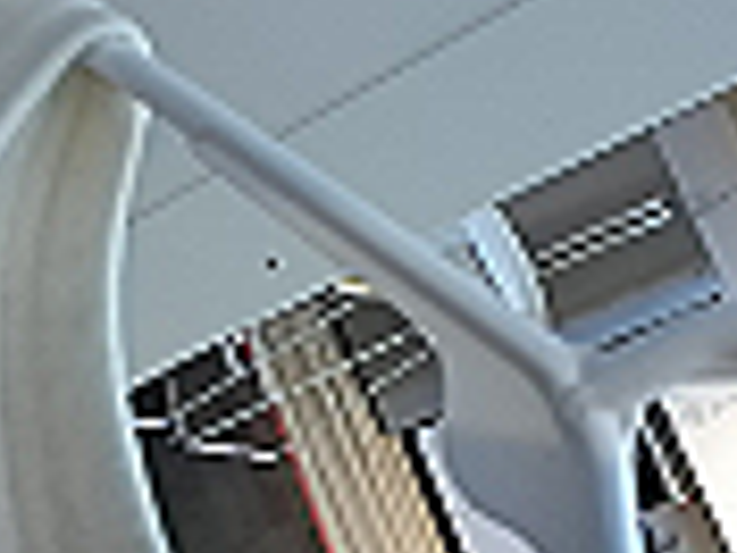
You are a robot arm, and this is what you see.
From the spot at pixel x=431, y=163, how far is the spot at pixel x=640, y=29?
Options: 670 millimeters | 238 millimeters | 400 millimeters | 142 millimeters

142 millimeters

From the spot at pixel x=322, y=104, how far is the spot at pixel x=464, y=180?
Options: 99 millimeters | 60 millimeters

99 millimeters

From the spot at pixel x=523, y=87, how far is the spot at pixel x=448, y=129?
Options: 95 millimeters | 51 millimeters

51 millimeters

Depth to the spot at pixel x=322, y=104, please.
Options: 839 millimeters | 475 millimeters

475 millimeters

